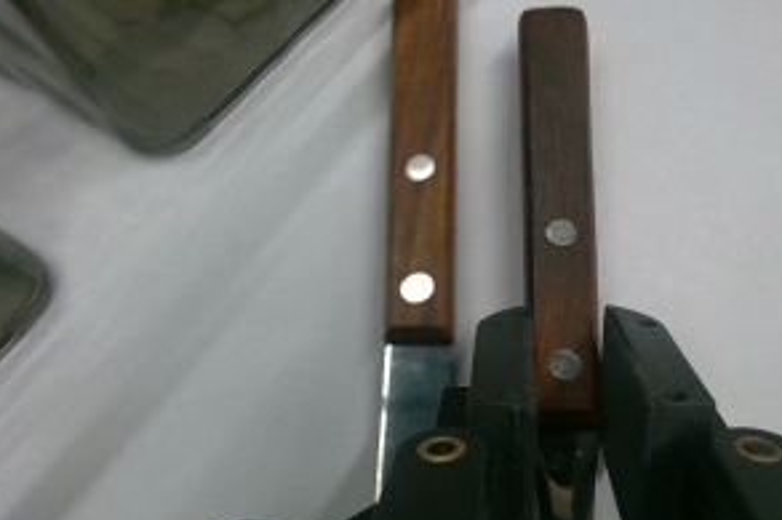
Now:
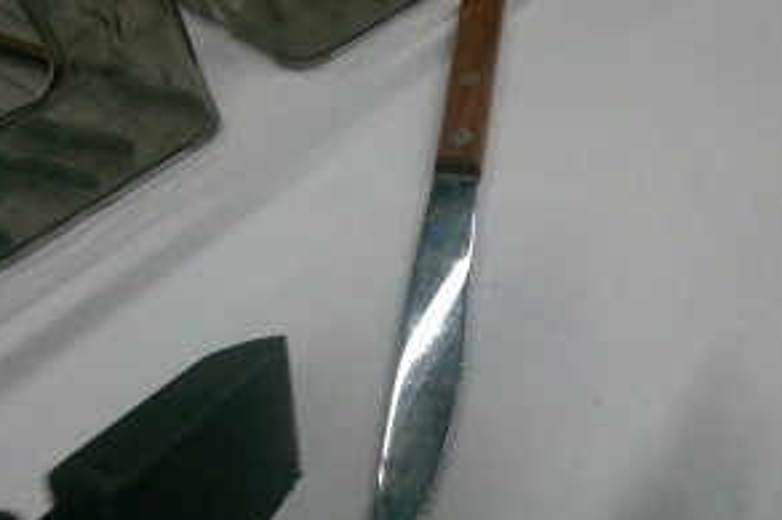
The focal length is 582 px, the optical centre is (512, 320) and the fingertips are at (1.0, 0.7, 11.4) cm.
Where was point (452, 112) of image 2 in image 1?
[399, 238]
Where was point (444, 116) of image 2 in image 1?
[388, 244]
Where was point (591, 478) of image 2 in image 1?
out of view
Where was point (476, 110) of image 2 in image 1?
[434, 229]
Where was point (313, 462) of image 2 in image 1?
out of view
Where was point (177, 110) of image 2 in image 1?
out of view
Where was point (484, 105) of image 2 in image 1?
[446, 215]
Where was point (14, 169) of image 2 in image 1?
out of view
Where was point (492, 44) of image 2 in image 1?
[447, 93]
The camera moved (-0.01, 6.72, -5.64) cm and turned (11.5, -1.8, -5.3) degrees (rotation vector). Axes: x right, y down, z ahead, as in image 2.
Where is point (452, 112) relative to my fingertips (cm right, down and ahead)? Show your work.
Same point in image 1: (399, 238)
Lens distortion: small
Corrected for the turn = (399, 238) rotated by (-11.5, 1.8, 5.3) degrees = (421, 346)
Disparity in y = 346 − 112 = 234 px
Pixels from centre = 346 − 320 = 26 px
Depth = (focal length × move down − pixels from centre × move ahead) / disparity = (582 × 6.72 − 26 × (-5.64)) / 234 = (3911.04 − (-146.64)) / 234 = 4057.68 / 234 = 17.3 cm
Right of the camera = (x − centre x) × depth / focal length = (452 − 512) × 17.3 / 582 = -1.8 cm
Down from the camera = (y − centre y) × depth / focal length = (112 − 320) × 17.3 / 582 = -6.2 cm
From the fingertips = (right, down, depth) − fingertips = (-1.8, -6.2, 17.3) − (1.0, 0.7, 11.4) = (-2.8, -6.9, 5.9) cm
If I closed now, would that point be between the fingertips? no
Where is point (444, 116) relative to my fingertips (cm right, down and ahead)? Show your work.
Same point in image 1: (388, 244)
Lens distortion: small
Corrected for the turn = (388, 244) rotated by (-11.5, 1.8, 5.3) degrees = (410, 351)
Disparity in y = 351 − 116 = 235 px
Pixels from centre = 351 − 320 = 31 px
Depth = (focal length × move down − pixels from centre × move ahead) / disparity = (582 × 6.72 − 31 × (-5.64)) / 235 = (3911.04 − (-174.84)) / 235 = 4085.88 / 235 = 17.4 cm
Right of the camera = (x − centre x) × depth / focal length = (444 − 512) × 17.4 / 582 = -2.0 cm
Down from the camera = (y − centre y) × depth / focal length = (116 − 320) × 17.4 / 582 = -6.1 cm
From the fingertips = (right, down, depth) − fingertips = (-2.0, -6.1, 17.4) − (1.0, 0.7, 11.4) = (-3.0, -6.8, 6.0) cm
If I closed now, would that point be between the fingertips? no
